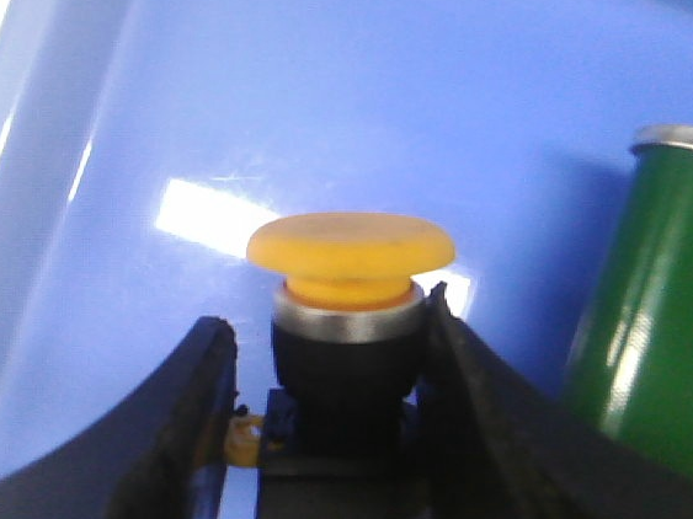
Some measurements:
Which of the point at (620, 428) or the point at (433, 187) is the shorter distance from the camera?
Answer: the point at (620, 428)
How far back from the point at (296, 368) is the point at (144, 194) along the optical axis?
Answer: 3.9 inches
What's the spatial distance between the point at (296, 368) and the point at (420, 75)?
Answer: 5.5 inches
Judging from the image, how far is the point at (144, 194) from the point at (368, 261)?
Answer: 5.2 inches
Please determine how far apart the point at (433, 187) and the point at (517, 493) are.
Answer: 6.0 inches
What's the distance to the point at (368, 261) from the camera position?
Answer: 4.2 inches
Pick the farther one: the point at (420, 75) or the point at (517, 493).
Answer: the point at (420, 75)
